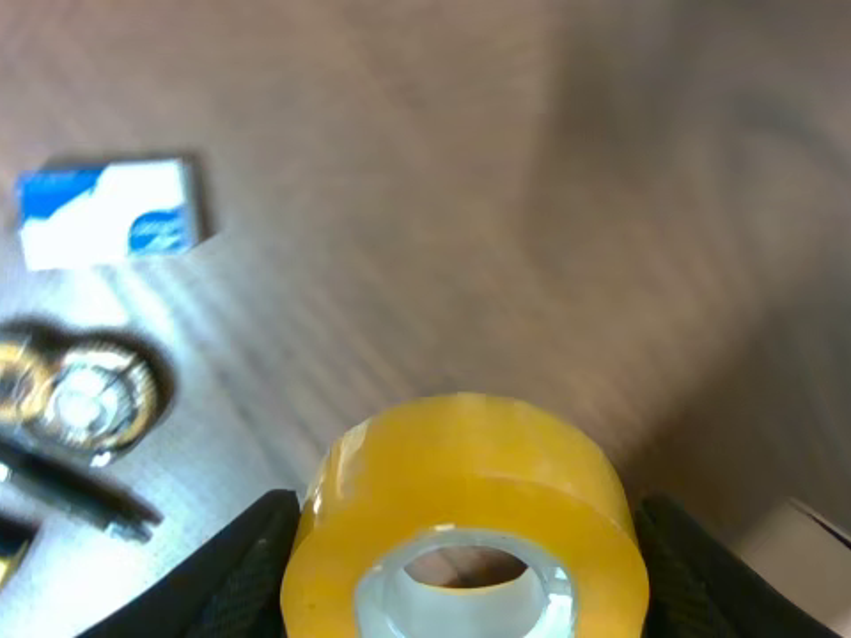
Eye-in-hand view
At its longest, the small blue-white carton measures roughly two inches.
Looking through the camera, the small blue-white carton is about eight inches away.
